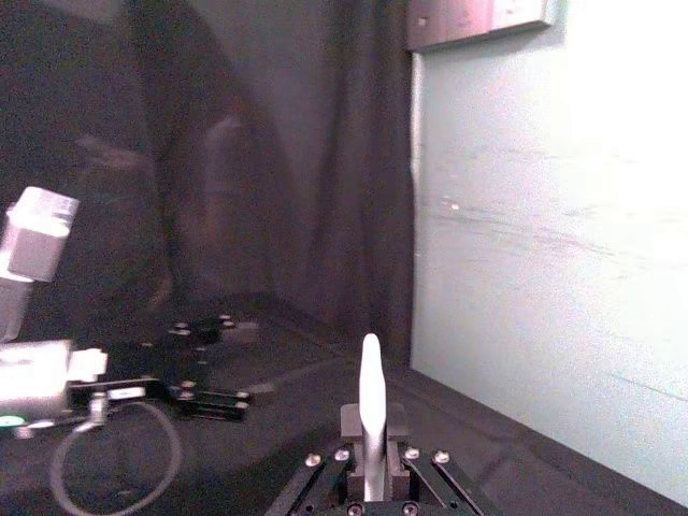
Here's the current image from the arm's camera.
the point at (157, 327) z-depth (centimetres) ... 72
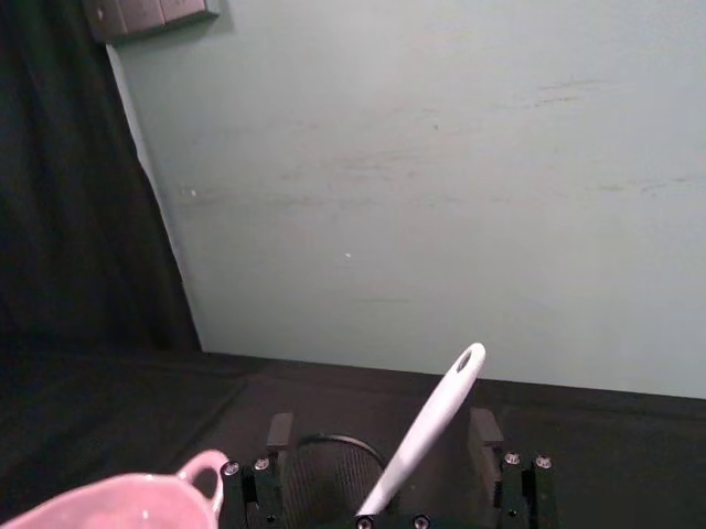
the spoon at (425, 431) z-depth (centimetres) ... 19
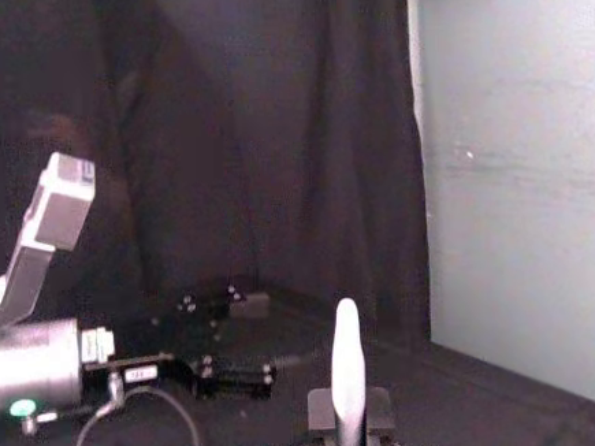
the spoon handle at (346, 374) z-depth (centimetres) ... 15
